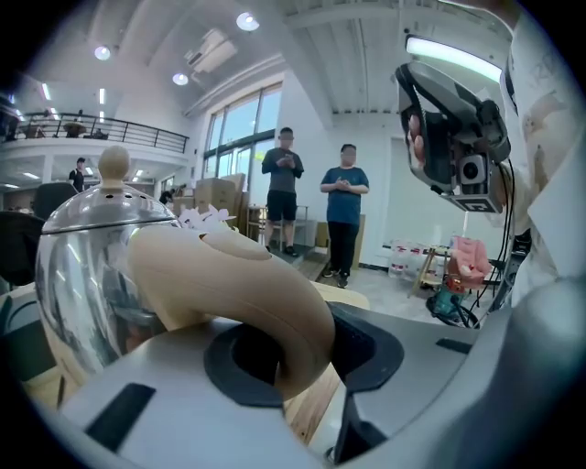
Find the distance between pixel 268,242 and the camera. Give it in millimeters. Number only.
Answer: 2014
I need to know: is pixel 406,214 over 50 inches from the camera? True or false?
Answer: True.
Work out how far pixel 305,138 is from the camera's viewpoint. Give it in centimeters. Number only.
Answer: 254.5
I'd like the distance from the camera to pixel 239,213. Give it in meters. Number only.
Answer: 2.419
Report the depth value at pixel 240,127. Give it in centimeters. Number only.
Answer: 338.7
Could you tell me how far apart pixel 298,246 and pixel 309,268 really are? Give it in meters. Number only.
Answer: 0.663
